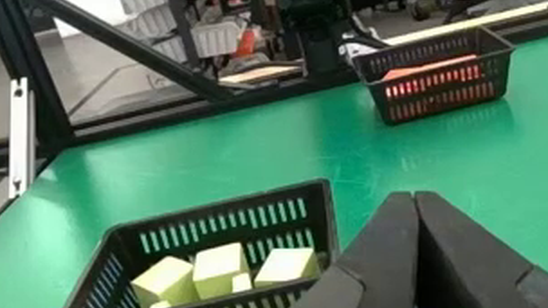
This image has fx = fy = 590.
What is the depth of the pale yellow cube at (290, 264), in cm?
35.4
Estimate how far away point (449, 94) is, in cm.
58.3
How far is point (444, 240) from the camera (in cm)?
8.3
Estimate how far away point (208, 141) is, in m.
0.659
